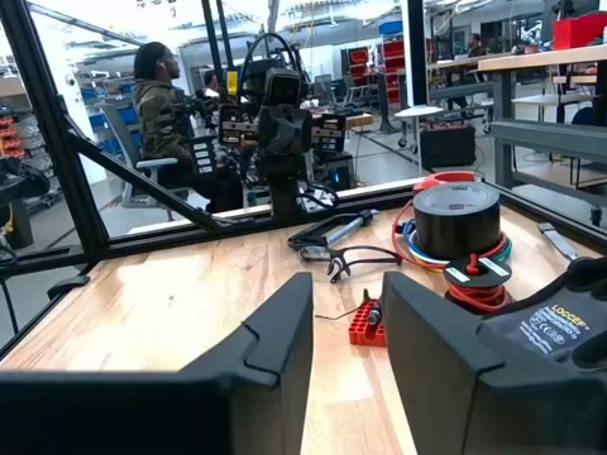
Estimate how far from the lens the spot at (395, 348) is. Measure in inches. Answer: 3.7 in
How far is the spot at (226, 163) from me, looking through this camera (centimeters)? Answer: 235.2 cm
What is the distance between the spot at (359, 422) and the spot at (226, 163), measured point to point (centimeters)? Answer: 215.9 cm
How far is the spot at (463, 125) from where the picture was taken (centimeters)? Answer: 403.6 cm
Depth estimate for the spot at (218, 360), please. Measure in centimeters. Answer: 6.2 cm
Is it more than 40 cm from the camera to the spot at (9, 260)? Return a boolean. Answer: true
